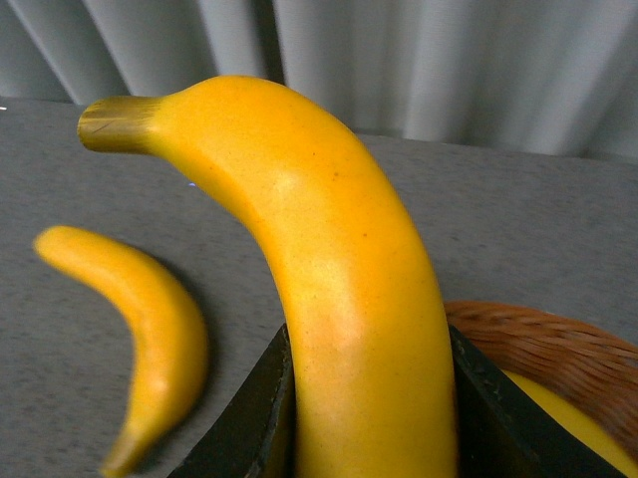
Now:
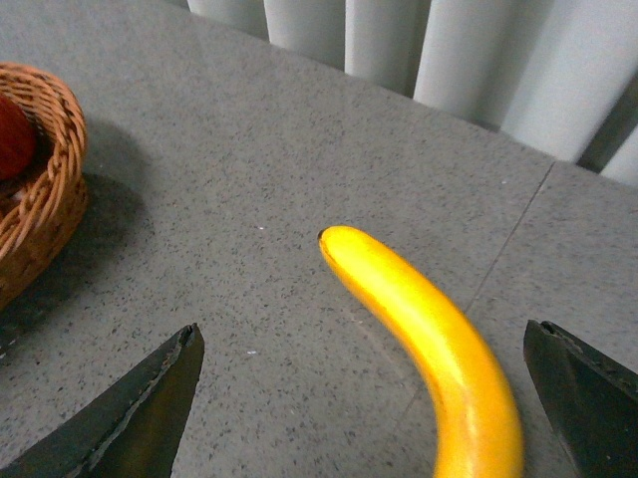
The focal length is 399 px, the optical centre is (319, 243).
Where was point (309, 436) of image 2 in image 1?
[48, 406]
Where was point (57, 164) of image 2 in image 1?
out of view
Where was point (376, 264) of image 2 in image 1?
[76, 249]
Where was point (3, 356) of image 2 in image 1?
out of view
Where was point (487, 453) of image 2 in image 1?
[155, 351]
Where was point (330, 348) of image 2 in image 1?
[66, 331]
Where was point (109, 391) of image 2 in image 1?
on the gripper
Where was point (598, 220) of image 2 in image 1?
hidden
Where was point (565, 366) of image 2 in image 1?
on the gripper
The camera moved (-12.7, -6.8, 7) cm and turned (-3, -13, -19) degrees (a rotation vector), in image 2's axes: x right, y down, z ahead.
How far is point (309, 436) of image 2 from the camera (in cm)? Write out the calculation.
In image 1: (48, 406)
Lens distortion: small
Without the rotation = (48, 406) rotated by (3, 13, 19) degrees = (137, 295)
Shift in x = 137 − 309 = -172 px
Pixels from centre = 137 − 319 = -182 px
Depth = (focal length × move right − pixels from centre × move ahead) ÷ shift = (399 × (-12.7) − (-182) × 7) ÷ (-172) = (-5067.3 − (-1274)) ÷ (-172) = -3793.3 ÷ (-172) = 22.1 cm
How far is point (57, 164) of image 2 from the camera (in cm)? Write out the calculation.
In image 1: out of view, so can't triangulate
Depth ≈ 26.1 cm
